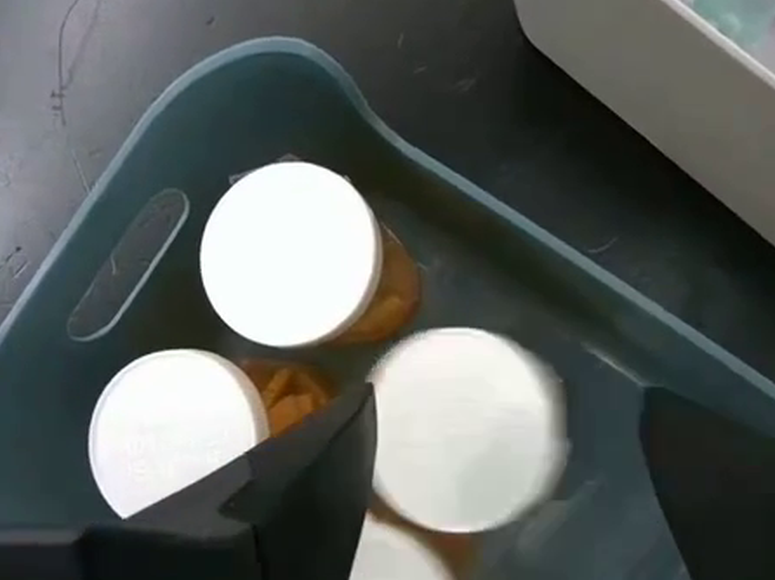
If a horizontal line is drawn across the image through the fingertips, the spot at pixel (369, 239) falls above it.
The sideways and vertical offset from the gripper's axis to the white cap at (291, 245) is 0.051 metres left and 0.024 metres up.
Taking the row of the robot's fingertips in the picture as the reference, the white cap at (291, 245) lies above it.
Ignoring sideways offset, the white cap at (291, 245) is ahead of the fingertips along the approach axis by 0.036 metres.
